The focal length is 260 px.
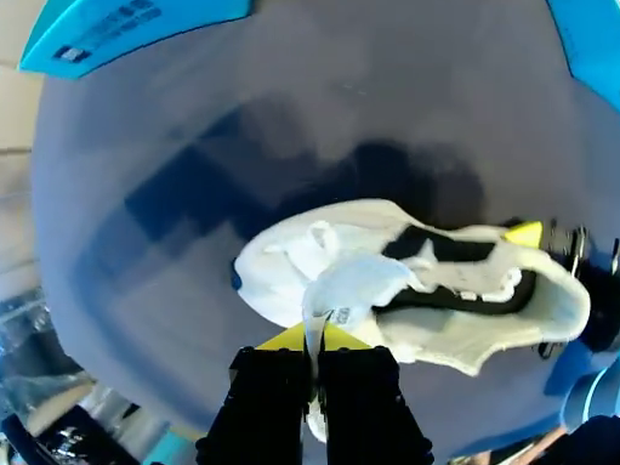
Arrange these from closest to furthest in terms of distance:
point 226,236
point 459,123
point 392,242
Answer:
point 392,242 → point 459,123 → point 226,236

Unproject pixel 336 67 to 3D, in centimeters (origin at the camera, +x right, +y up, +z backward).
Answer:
(2.4, 15.2, -20.1)

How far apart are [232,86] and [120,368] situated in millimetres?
515

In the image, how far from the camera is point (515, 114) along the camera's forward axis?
0.588 feet

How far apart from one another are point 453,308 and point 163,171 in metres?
0.319

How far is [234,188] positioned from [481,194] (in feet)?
0.781

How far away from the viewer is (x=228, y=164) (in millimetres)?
234

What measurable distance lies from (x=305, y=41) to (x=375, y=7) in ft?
0.279

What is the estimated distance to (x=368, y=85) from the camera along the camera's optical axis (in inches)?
7.89

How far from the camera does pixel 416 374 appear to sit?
25.0 centimetres

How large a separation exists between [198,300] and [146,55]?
32.0cm

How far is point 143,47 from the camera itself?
219mm

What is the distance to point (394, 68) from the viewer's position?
0.193m

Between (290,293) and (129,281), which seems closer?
(290,293)

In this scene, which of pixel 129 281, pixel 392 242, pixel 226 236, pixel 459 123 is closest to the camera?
pixel 392 242

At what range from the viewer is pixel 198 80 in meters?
0.220

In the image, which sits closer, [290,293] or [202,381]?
[290,293]

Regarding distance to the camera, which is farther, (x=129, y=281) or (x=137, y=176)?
(x=129, y=281)

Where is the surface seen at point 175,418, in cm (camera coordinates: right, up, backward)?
(-25.7, -35.5, -34.2)

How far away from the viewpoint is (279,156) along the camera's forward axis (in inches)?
8.87

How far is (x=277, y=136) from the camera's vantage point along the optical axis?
8.74 inches

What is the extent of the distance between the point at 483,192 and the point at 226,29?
316 mm

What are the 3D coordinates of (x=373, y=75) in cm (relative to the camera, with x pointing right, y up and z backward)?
(5.7, 14.2, -19.8)
